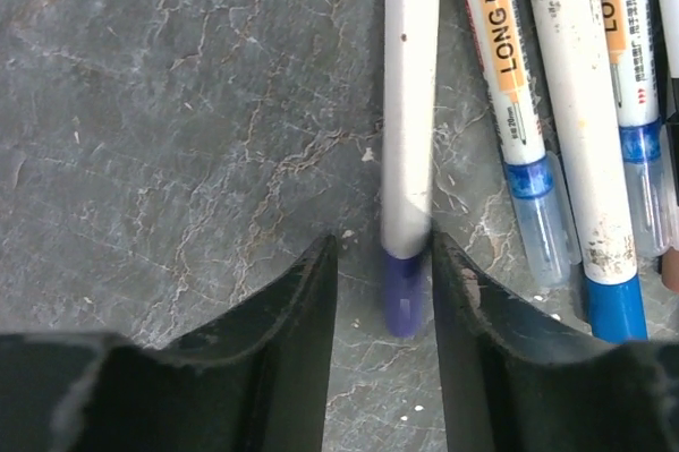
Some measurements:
[request] What's the length of the vector from the stubby dark-blue plastic pen cap at (614, 308) to the purple cap at (405, 269)?
A) 2.5 inches
B) 4.8 inches
[reply] A)
[request] To pick up the purple cap at (405, 269), how wide is it across?
[reply] 0.5 inches
[request] What is the depth value of the purple cap at (405, 269)?
A) 5.8 inches
B) 11.7 inches
[reply] A)
[request] I want to know how far the stubby dark-blue plastic pen cap at (614, 308) is from the camera.
A) 8.9 inches
B) 5.7 inches
C) 13.7 inches
[reply] B)
